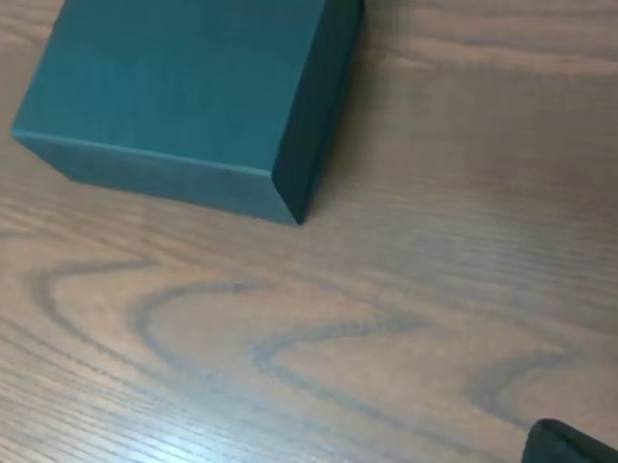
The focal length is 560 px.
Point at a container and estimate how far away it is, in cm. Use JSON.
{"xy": [189, 71], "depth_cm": 35.3}
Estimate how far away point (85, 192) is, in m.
0.458
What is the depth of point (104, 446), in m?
0.389
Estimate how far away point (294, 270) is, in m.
0.382
